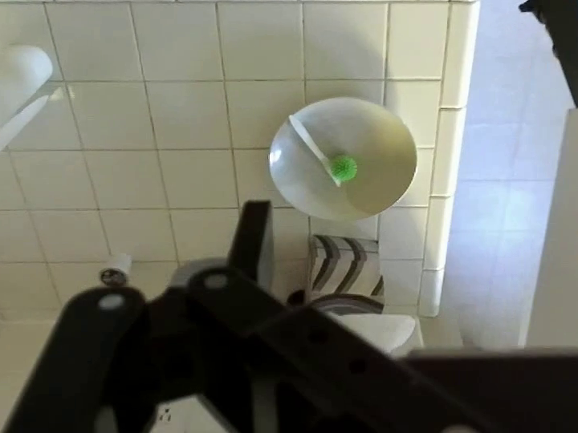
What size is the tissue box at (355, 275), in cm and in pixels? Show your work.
Real span ≈ 11.0 cm
Edges: (309, 272), (381, 278)
Apparent span = sqrt((381 - 309)^2 + (278 - 272)^2) = 72 px
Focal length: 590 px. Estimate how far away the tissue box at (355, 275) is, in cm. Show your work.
Depth = focal length * real span / apparent span = 590 * 11.0 / 72 = 90.1 cm
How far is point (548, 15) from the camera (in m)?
0.502
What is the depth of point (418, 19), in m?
0.771
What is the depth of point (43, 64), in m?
0.784
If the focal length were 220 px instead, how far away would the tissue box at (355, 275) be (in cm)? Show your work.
Depth = focal length * real span / apparent span = 220 * 11.0 / 72 = 33.6 cm
